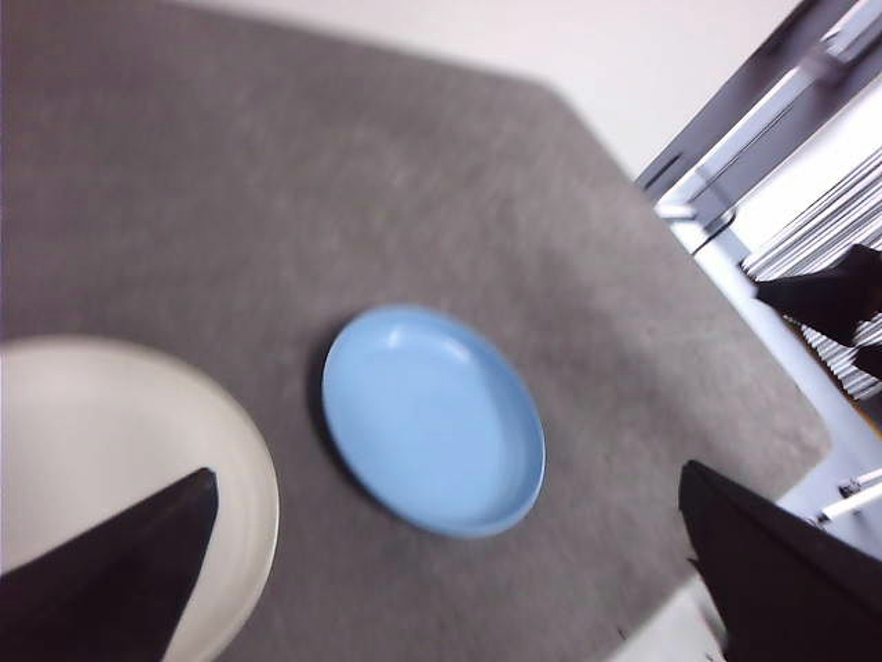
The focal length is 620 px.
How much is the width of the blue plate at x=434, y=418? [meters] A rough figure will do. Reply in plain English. The estimated width of the blue plate at x=434, y=418 is 0.20 m.
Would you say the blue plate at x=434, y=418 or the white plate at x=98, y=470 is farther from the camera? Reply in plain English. When the blue plate at x=434, y=418 and the white plate at x=98, y=470 are compared by camera distance, the farther is the blue plate.
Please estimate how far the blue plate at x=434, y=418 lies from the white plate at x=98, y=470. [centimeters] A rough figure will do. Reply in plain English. The distance from the blue plate at x=434, y=418 to the white plate at x=98, y=470 is 24 cm.
